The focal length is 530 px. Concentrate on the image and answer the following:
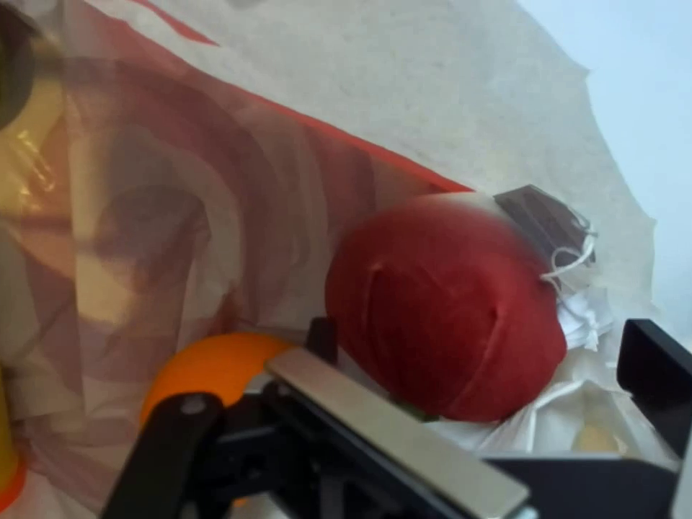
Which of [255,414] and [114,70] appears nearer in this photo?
[255,414]

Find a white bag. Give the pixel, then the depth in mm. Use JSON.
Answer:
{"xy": [422, 72], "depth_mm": 191}

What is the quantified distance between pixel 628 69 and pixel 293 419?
177 mm

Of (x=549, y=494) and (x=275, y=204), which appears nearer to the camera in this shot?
(x=549, y=494)

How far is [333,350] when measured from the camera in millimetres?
132

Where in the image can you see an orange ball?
(216,371)

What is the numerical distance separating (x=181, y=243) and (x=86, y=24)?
0.082 metres

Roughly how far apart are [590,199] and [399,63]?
0.303 feet

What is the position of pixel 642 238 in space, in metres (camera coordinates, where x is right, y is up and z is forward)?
(0.124, 0.009, 0.213)

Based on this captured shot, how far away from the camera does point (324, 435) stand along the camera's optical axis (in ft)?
0.310

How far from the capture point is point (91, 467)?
0.243 meters

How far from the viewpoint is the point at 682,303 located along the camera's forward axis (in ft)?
0.739

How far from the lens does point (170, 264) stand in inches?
8.59

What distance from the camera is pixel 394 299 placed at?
5.69 inches

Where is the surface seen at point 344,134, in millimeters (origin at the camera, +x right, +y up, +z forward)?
(0, 47, 200)

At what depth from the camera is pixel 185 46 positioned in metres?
0.188

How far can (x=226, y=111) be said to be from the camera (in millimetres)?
200

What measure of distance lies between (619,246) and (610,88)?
6.3 cm

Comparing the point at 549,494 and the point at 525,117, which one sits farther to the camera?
the point at 525,117
